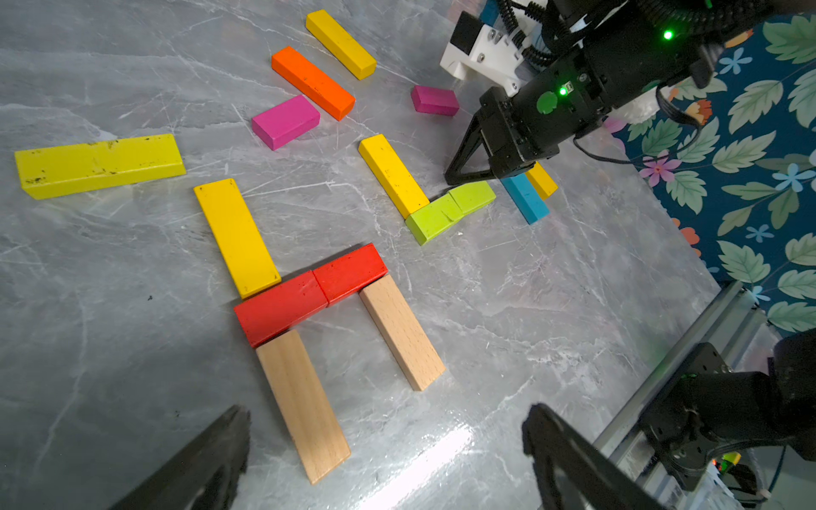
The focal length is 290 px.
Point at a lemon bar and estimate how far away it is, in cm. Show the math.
Pixel: (100, 165)
Endpoints: (97, 142), (103, 188)
Span in the image = sqrt((103 - 97)^2 + (188 - 142)^2) = 46 px
Physical span: about 3.2 cm
Distance from the camera = focal length * physical span / span in the image = 290 * 3.2 / 46 = 20.2 cm
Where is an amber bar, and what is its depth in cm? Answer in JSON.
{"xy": [543, 181], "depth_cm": 38.5}
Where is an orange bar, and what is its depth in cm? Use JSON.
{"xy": [313, 82], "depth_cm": 30.5}
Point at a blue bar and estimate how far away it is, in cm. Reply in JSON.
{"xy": [525, 199], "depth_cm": 35.7}
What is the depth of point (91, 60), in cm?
24.3
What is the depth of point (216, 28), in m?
0.30
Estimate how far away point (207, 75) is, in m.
0.28
